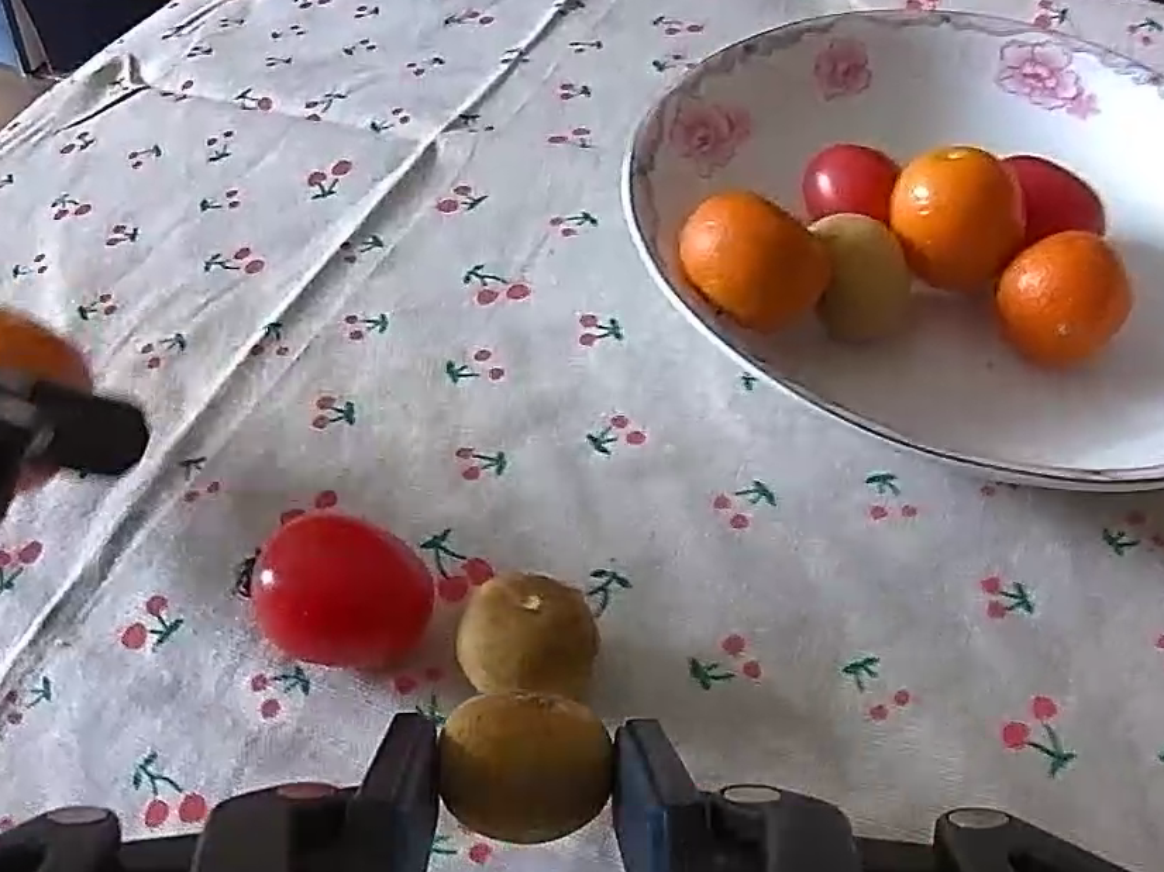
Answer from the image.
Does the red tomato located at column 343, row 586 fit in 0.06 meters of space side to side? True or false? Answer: True.
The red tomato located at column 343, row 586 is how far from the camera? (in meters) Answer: About 0.195 meters.
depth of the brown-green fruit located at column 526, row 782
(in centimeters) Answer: About 13.6 centimeters.
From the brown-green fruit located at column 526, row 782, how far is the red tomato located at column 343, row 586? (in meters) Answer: About 0.071 meters.
